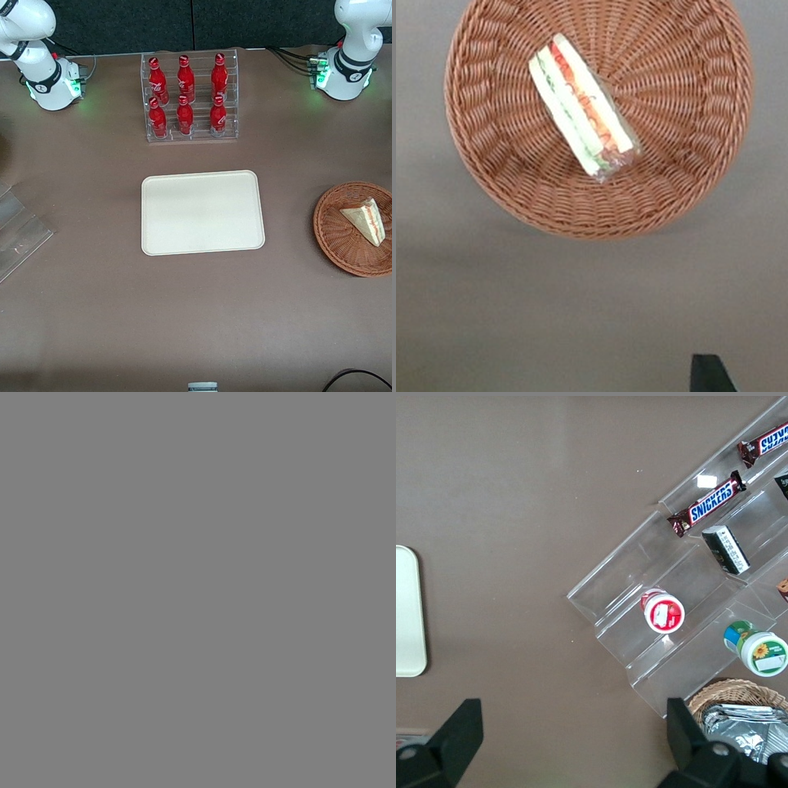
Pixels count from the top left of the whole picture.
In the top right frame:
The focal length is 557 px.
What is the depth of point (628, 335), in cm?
66.3
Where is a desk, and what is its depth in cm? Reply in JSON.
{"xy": [542, 294], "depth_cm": 65.0}
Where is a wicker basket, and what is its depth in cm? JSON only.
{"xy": [684, 19], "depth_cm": 54.9}
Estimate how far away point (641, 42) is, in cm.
55.6
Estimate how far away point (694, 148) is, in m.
0.575
